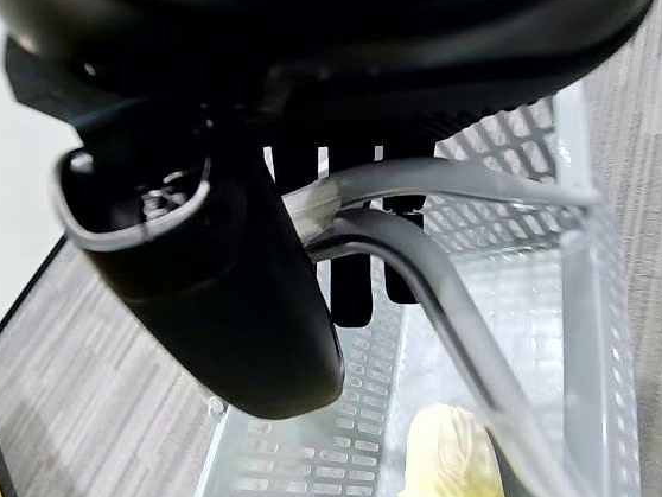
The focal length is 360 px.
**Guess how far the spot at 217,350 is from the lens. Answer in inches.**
2.7

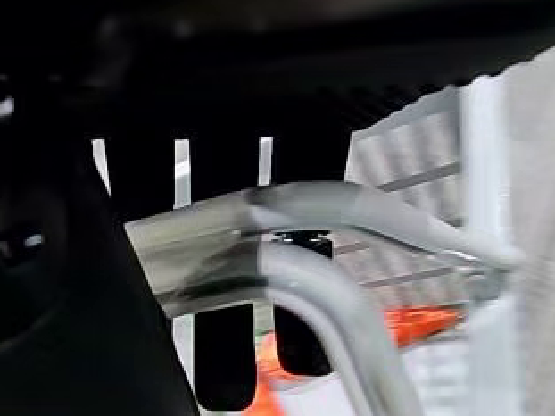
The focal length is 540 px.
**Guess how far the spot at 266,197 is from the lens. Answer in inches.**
3.7

